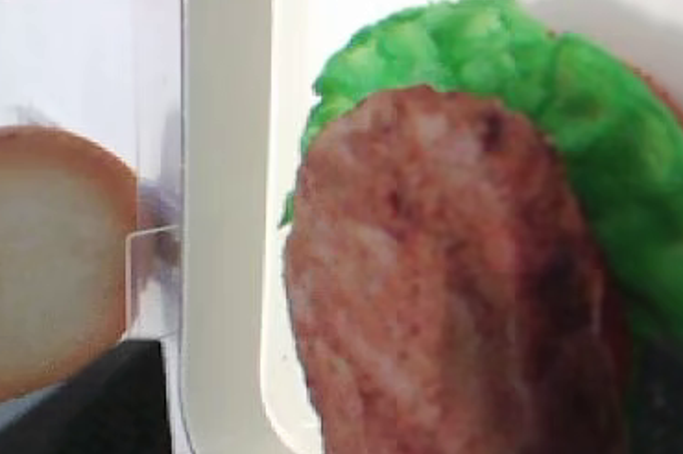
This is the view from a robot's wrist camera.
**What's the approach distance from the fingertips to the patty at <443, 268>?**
around 1.9 centimetres

